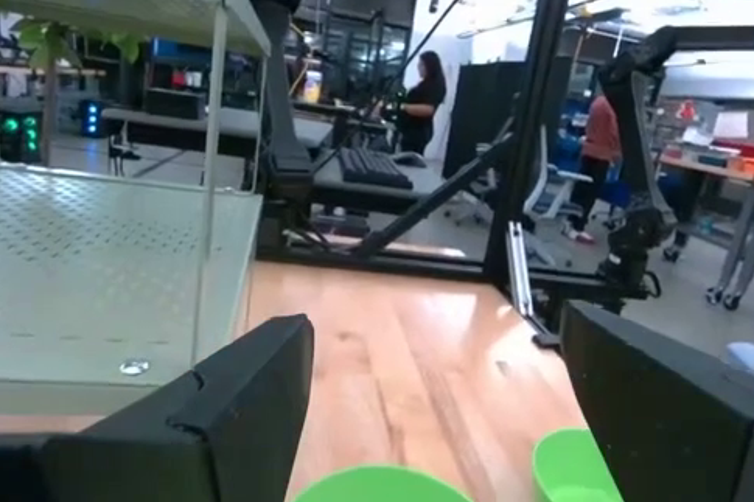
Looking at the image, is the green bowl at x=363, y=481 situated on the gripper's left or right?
left
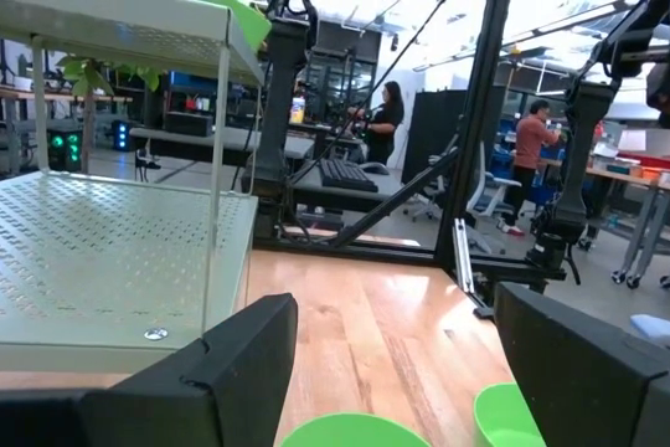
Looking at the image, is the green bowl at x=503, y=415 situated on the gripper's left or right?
right
